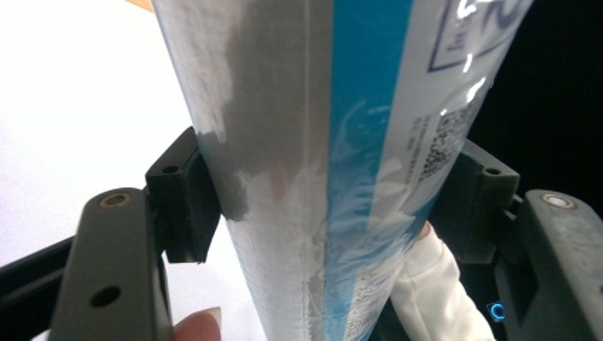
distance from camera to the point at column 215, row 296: 25.2 cm.
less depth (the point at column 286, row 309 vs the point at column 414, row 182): The point at column 414, row 182.
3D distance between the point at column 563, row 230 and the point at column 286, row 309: 7.8 cm.
